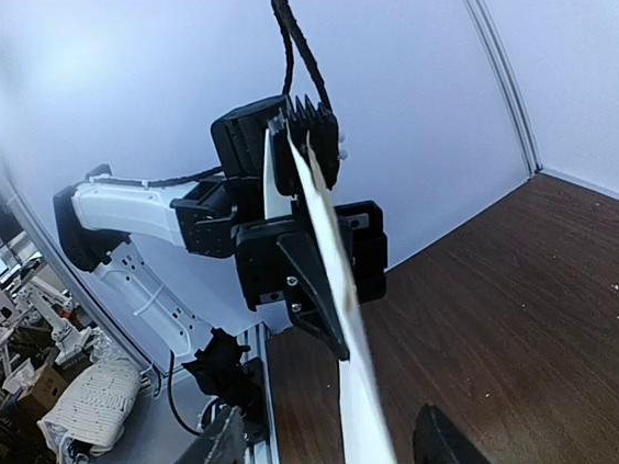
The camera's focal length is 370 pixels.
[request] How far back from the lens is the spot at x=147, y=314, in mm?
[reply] 486 millimetres or so.
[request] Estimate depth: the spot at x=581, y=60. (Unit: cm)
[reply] Its depth is about 46.4 centimetres.
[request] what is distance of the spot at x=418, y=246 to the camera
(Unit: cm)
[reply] About 78.6 centimetres.
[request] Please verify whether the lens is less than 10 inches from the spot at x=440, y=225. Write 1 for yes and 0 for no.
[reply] 0
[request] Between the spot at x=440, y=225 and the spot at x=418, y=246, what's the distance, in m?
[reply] Around 0.067 metres.
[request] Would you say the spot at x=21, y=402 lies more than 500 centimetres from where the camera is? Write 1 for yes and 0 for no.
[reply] 0
